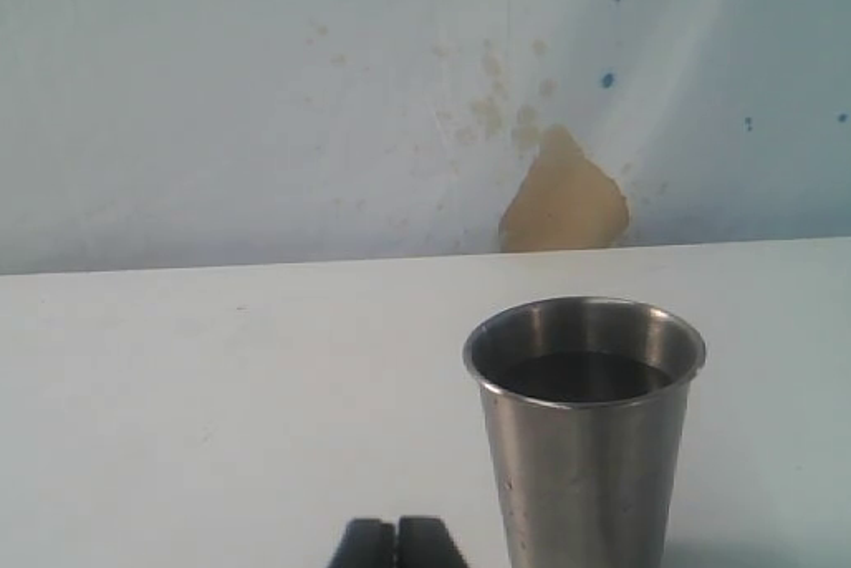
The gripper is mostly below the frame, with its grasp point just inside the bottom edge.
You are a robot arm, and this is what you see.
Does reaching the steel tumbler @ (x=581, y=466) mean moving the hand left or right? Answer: right
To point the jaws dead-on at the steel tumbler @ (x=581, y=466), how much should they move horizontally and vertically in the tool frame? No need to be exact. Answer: 3 inches right, 3 inches down
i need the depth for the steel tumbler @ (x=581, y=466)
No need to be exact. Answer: roughly 12 inches
